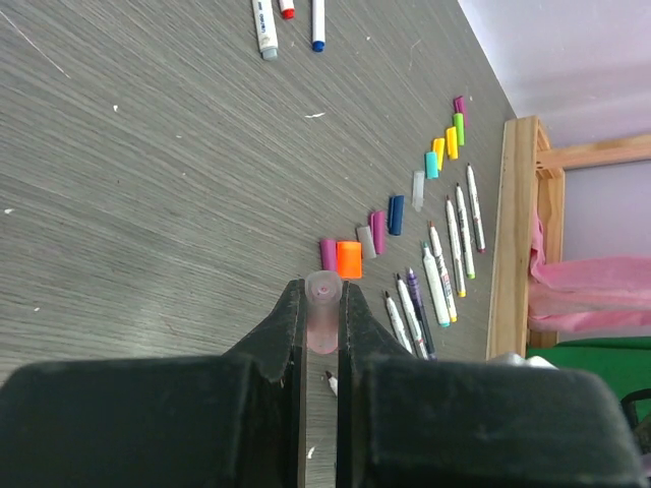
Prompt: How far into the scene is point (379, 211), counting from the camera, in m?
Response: ~0.375 m

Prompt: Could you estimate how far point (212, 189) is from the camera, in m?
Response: ~0.250 m

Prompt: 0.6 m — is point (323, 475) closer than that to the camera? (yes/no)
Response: yes

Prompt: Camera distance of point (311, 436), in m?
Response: ~0.311 m

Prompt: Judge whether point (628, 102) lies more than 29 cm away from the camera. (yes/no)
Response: yes

